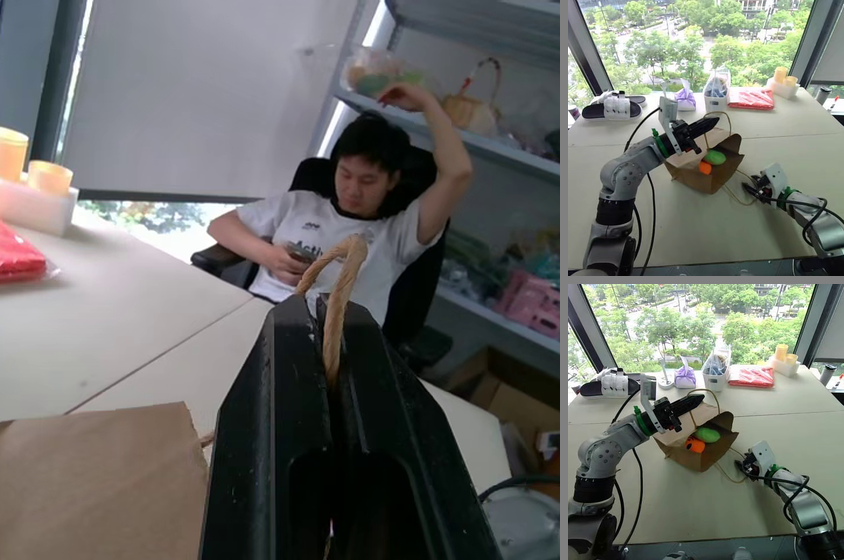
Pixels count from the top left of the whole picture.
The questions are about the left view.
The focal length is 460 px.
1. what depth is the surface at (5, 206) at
60.9 cm
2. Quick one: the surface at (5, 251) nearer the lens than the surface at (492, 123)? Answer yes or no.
Yes
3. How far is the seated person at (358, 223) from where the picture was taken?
121.8 cm
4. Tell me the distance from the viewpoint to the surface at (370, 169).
111.7 cm
